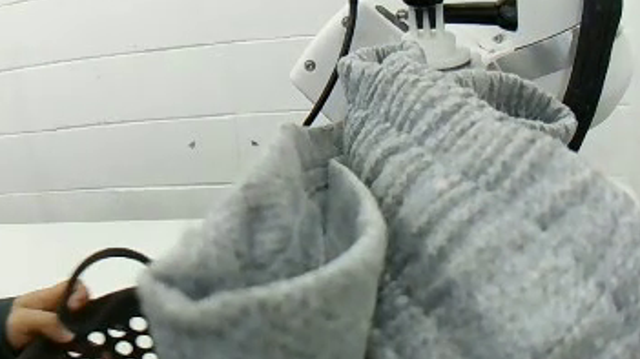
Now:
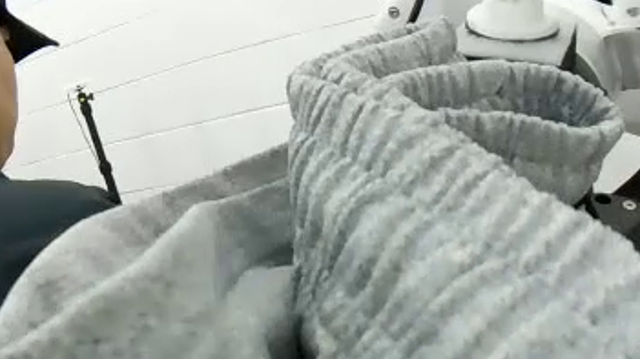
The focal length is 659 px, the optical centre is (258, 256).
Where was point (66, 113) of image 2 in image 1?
out of view
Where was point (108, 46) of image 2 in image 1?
out of view
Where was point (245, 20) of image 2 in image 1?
out of view
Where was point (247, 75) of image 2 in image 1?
[2, 34]
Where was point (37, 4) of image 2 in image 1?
out of view
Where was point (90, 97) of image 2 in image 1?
out of view
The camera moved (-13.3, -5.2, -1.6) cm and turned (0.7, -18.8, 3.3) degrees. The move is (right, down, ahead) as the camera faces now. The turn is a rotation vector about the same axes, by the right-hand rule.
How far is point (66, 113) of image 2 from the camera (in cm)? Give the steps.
Same point in image 1: out of view, so can't triangulate
Depth ~ 217.4 cm
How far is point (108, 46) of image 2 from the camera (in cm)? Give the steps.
Same point in image 1: out of view, so can't triangulate
Depth ~ 199.3 cm
